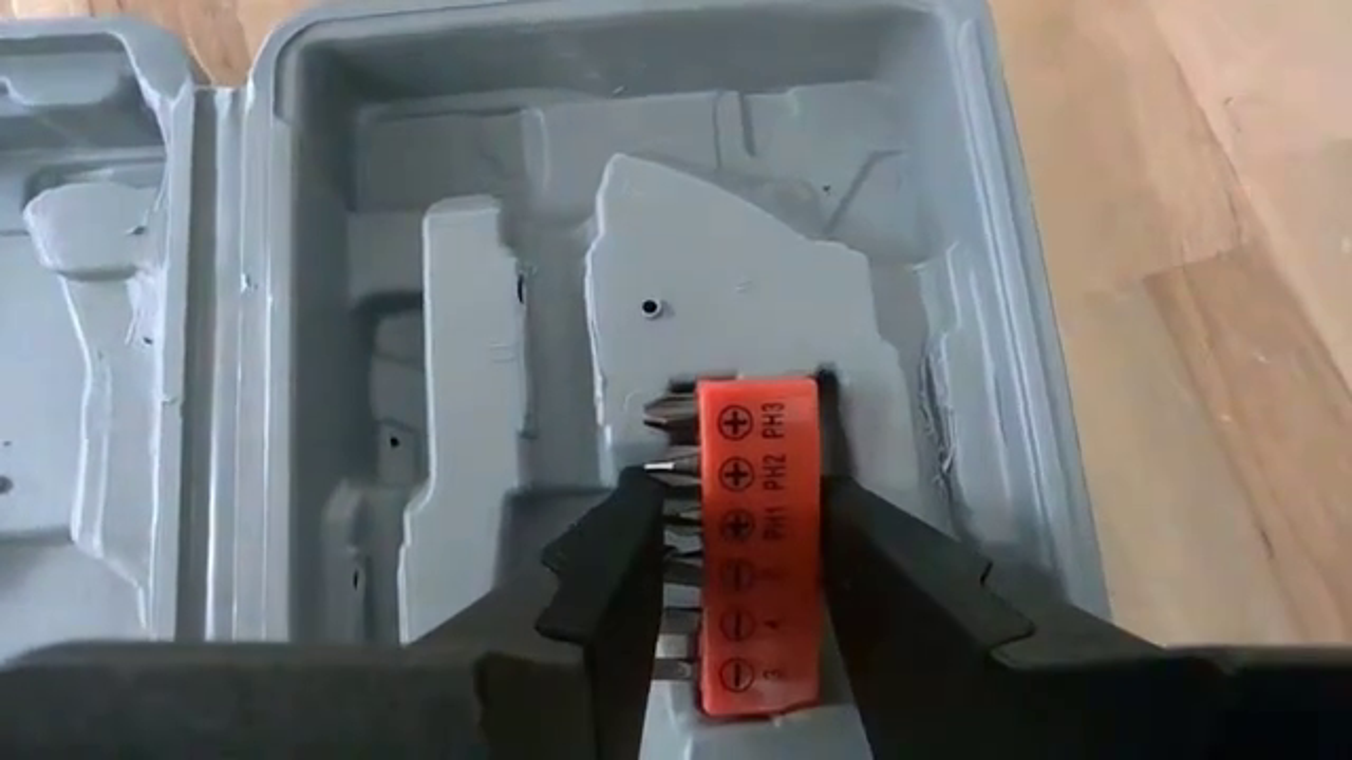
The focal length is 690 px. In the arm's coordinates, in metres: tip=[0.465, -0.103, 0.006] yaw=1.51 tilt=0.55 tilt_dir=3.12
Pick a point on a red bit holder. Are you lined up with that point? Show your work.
Red bit holder: at (755, 530)
Spot straight below the gripper: (745, 506)
Error right in the image ≈ 0.000 m
Error up in the image ≈ -0.003 m
Image right, in the arm's axes = (cos(yaw), sin(yaw)) = (cos(1.51), sin(1.51)) = (0.061, 0.998)
Image up, in the arm's axes = (-sin(yaw), cos(yaw)) = (-0.998, 0.061)
Move = error right × image right + error up × image up = 0.000 × (0.061, 0.998) + (-0.003) × (-0.998, 0.061) = (0.003, 0.000) m
Target = tip + move = (0.465, -0.103) + (0.003, 0.000) = (0.468, -0.103) m
Length of the move = √(0.003² + 0.000²) = 0.003 m
Lined up (within 0.02 m)? 0.003 < 0.02, so yes
